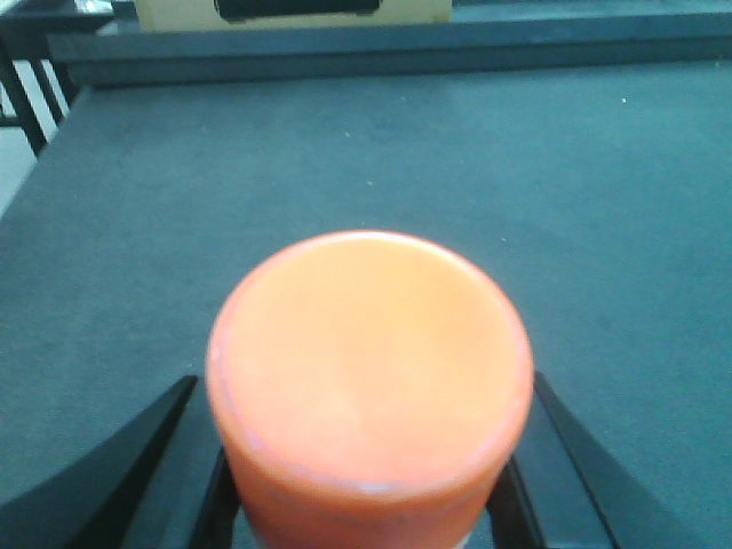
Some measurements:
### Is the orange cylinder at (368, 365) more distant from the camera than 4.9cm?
Yes

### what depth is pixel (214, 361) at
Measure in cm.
8.4

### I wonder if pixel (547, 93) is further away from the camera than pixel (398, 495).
Yes

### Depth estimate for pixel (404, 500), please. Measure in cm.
7.2

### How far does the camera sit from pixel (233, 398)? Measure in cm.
7.9

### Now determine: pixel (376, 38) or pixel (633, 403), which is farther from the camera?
pixel (376, 38)

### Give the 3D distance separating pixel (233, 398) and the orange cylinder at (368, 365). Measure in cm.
2.0

